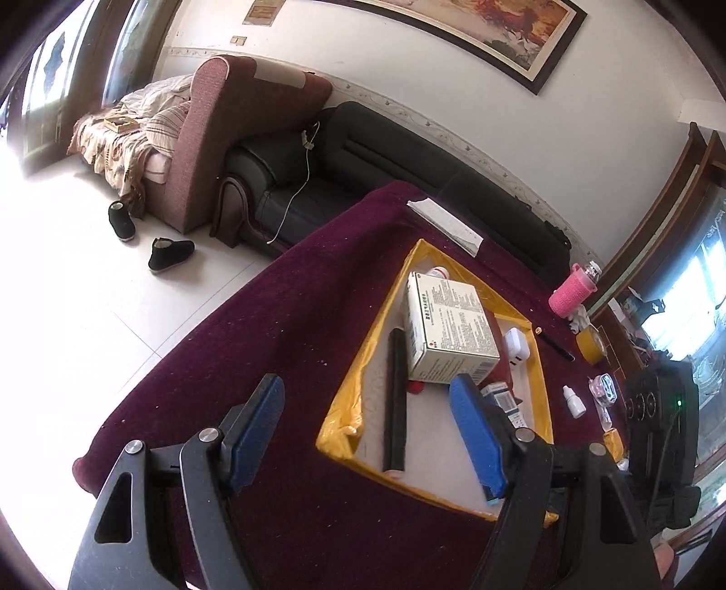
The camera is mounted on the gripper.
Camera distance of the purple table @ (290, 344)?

0.208 metres

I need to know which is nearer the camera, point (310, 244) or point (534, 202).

point (310, 244)

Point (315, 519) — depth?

0.131 metres

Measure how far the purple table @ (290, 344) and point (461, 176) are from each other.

1.542 metres

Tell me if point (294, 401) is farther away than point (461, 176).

no

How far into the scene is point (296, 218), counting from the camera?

1.112 metres

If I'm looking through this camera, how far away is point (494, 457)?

0.065 metres

